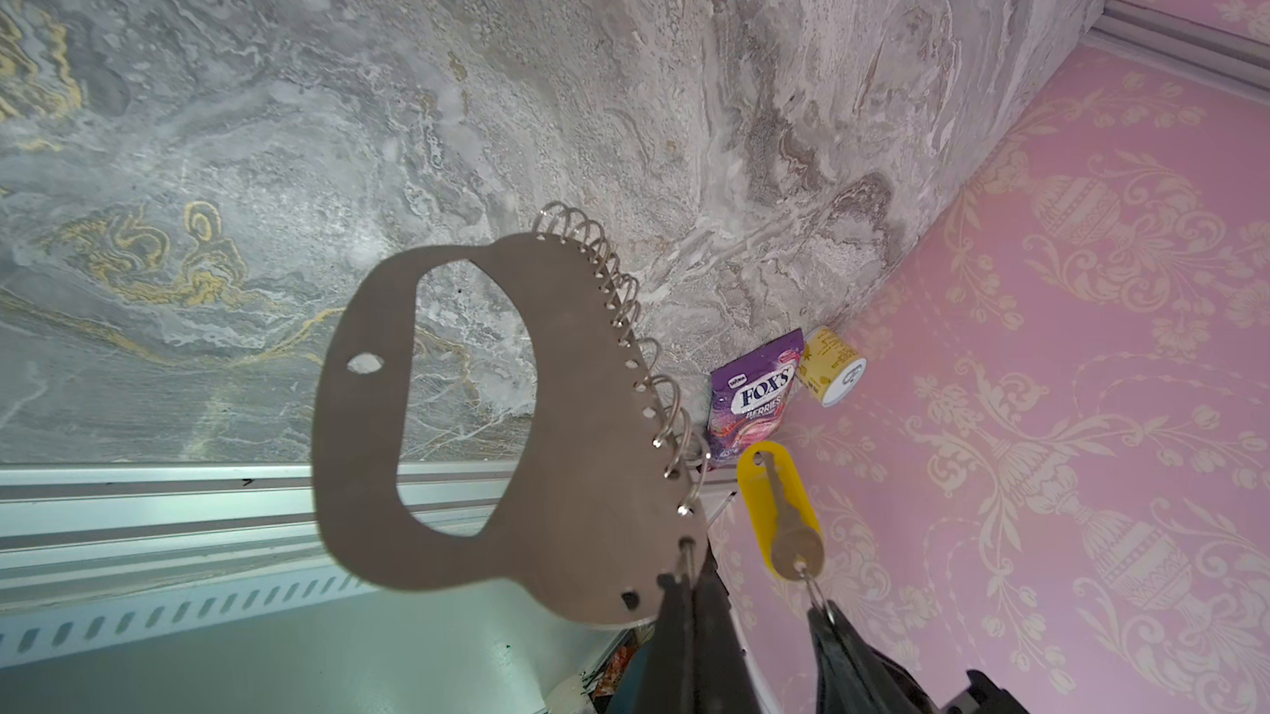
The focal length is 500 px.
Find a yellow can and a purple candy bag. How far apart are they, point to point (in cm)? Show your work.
Yellow can: at (834, 366), depth ≈ 59.5 cm
Purple candy bag: at (753, 394), depth ≈ 56.6 cm
Offset across the image ≈ 10.4 cm
Depth offset = 59.5 − 56.6 = 2.9 cm
Total distance = √(offset across the image² + depth offset²) = √(10.4² + 2.9²) = 10.8 cm
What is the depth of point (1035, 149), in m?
0.68
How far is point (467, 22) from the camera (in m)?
0.21
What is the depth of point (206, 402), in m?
0.24
